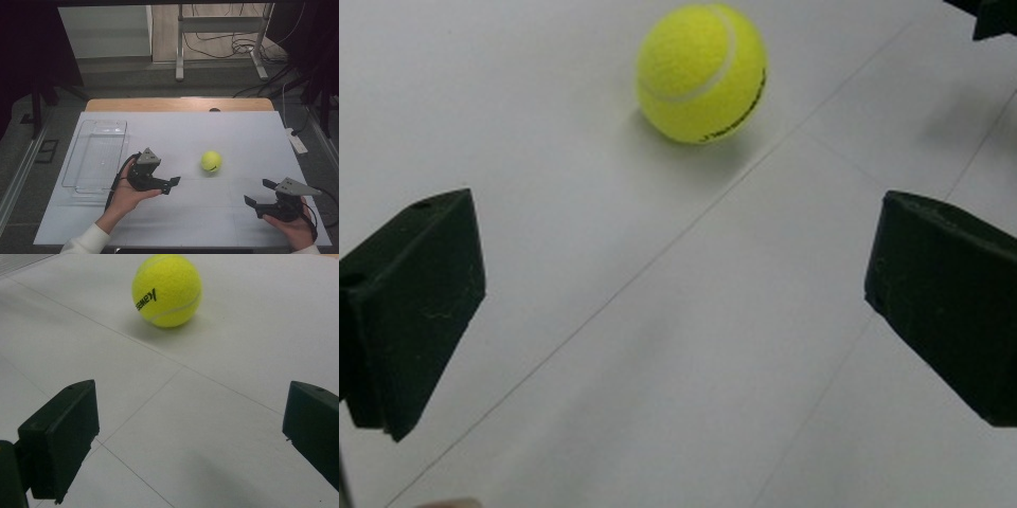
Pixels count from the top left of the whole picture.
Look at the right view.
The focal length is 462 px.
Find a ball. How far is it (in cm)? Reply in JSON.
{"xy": [701, 70], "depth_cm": 20.4}
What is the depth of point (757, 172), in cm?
25.2
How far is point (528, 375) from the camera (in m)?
0.17
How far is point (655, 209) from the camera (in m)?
0.23
